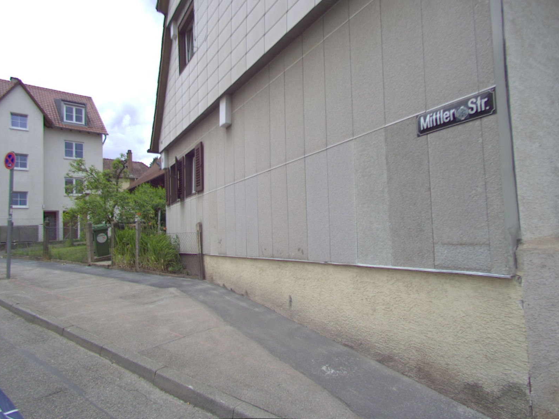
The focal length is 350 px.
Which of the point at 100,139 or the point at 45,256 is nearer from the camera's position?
the point at 45,256

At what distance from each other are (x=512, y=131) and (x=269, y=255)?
3.24 metres

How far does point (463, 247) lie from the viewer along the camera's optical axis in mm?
2629

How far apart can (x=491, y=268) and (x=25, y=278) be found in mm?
10105

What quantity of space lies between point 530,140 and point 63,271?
35.6ft

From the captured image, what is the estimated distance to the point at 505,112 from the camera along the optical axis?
2405mm

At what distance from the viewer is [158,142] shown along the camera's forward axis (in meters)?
10.1

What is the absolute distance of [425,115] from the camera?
9.33 feet

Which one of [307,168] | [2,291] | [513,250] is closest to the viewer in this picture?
[513,250]

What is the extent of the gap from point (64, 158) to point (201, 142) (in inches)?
923

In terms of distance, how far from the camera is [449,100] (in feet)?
8.92

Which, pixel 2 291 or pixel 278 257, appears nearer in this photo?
pixel 278 257

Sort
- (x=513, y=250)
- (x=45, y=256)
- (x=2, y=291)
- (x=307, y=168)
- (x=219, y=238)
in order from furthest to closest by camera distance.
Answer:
(x=45, y=256)
(x=2, y=291)
(x=219, y=238)
(x=307, y=168)
(x=513, y=250)

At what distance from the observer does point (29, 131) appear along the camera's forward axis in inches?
924

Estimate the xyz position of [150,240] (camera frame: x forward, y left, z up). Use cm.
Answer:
(872, 331, -77)

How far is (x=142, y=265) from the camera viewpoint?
8512 millimetres

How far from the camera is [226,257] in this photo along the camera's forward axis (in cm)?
622

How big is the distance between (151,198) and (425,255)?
40.0 feet

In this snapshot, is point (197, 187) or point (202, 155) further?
point (197, 187)

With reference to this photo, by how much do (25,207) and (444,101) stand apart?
107ft

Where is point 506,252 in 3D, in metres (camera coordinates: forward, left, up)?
(2.38, -1.48, -0.28)

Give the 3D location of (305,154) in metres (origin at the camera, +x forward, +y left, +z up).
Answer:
(4.28, -0.31, 0.65)

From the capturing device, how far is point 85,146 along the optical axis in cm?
2667
